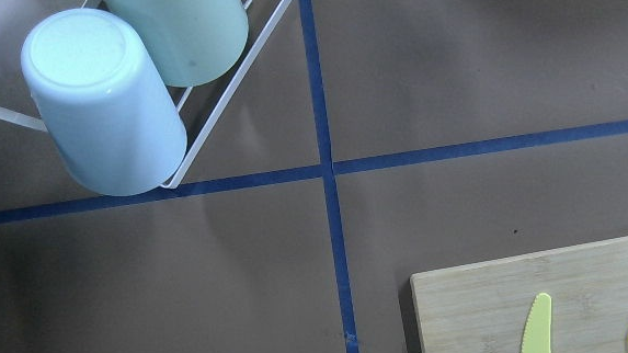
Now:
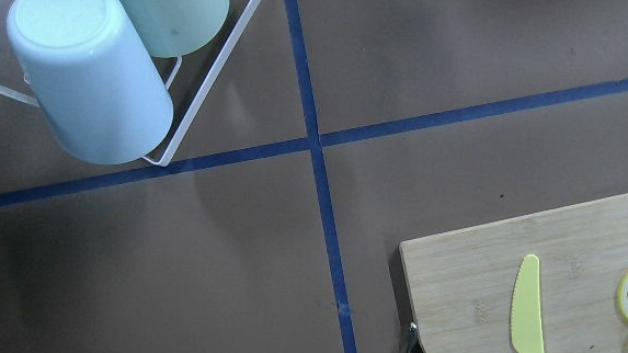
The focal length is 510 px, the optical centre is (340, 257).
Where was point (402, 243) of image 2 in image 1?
[413, 277]
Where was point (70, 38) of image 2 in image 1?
[87, 76]
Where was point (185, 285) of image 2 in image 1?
[191, 310]
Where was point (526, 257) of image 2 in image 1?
[538, 295]
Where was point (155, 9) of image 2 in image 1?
[173, 42]
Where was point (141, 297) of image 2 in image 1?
[146, 321]
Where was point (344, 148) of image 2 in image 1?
[358, 177]
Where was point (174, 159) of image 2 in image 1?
[183, 182]
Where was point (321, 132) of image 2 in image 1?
[335, 159]
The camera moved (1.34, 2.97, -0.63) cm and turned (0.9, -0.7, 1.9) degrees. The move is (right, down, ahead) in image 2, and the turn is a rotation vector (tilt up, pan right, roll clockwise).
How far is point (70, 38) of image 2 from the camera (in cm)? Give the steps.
In image 1: (87, 76)
Lens distortion: small
Corrected for the turn = (87, 76) rotated by (-0.9, 0.7, -1.9) degrees = (90, 94)
Disparity in y = 94 - 38 = 56 px
Pixels from centre = 94 - 257 = -163 px
Depth = (focal length * move down - pixels from centre * move ahead) / disparity = (510 * 2.97 - (-163) * (-0.63)) / 56 = (1514.7 - 102.69) / 56 = 1412.01 / 56 = 25.2 cm
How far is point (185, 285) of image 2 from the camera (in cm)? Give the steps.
In image 1: (191, 310)
Lens distortion: small
Corrected for the turn = (191, 310) rotated by (-0.9, 0.7, -1.9) degrees = (199, 323)
Disparity in y = 323 - 285 = 38 px
Pixels from centre = 323 - 257 = 66 px
Depth = (focal length * move down - pixels from centre * move ahead) / disparity = (510 * 2.97 - 66 * (-0.63)) / 38 = (1514.7 - (-41.58)) / 38 = 1556.28 / 38 = 41.0 cm
